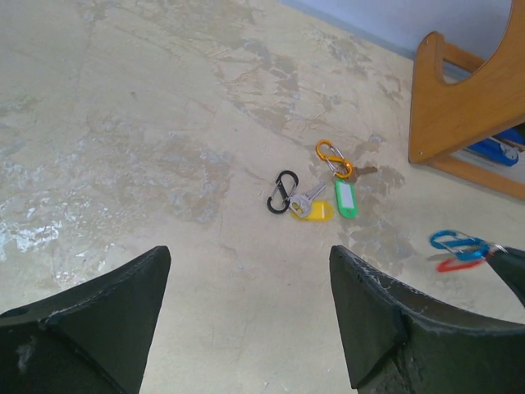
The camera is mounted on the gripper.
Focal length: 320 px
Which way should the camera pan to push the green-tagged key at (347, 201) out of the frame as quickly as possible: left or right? left
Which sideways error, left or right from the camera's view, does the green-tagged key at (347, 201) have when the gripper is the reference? right
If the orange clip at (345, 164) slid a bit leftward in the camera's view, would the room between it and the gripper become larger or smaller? smaller
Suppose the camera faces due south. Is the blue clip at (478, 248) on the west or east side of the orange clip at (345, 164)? west
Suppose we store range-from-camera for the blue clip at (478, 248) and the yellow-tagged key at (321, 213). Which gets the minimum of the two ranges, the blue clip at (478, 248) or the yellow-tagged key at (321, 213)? the blue clip
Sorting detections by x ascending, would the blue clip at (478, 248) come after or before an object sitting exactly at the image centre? after
